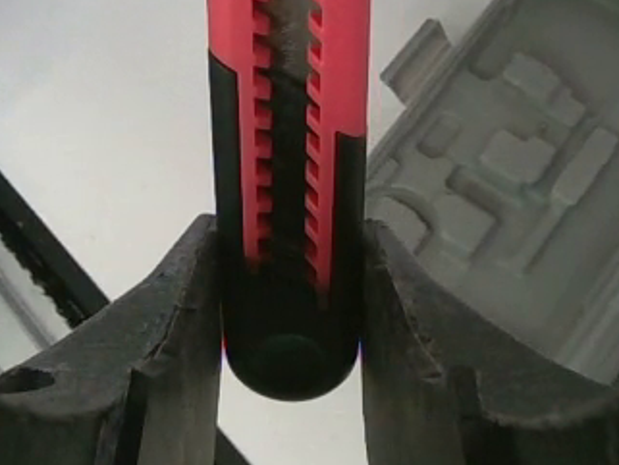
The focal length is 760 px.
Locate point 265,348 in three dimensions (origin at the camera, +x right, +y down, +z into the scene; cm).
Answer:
(-0.8, 2.0, 13.7)

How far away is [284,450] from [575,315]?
0.141 m

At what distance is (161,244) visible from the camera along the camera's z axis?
0.388 metres

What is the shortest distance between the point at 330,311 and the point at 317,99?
0.132ft

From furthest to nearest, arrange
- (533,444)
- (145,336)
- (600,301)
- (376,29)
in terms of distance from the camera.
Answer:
(376,29) → (600,301) → (145,336) → (533,444)

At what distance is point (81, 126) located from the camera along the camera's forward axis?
1.374 feet

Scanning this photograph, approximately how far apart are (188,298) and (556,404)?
53mm

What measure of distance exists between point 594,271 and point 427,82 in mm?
116

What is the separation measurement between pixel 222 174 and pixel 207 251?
0.043 ft

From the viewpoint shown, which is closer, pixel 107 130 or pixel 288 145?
pixel 288 145

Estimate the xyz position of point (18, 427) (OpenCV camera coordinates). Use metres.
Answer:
(-0.016, 0.010, 0.041)

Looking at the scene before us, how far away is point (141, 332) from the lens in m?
0.090

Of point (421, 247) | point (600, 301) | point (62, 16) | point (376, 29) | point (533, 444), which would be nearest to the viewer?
point (533, 444)

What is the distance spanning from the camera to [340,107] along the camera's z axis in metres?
0.110

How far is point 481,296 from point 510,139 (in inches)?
2.91

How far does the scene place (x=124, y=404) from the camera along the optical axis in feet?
0.221

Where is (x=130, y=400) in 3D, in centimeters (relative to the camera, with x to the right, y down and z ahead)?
(-1.6, 1.5, 7.0)

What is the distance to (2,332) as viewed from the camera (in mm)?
389

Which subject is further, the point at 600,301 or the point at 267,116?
the point at 600,301

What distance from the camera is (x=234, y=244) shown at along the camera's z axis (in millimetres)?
126

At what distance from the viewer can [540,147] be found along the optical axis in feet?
1.139

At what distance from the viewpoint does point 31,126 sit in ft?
1.394

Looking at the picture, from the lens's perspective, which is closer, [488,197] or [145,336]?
[145,336]
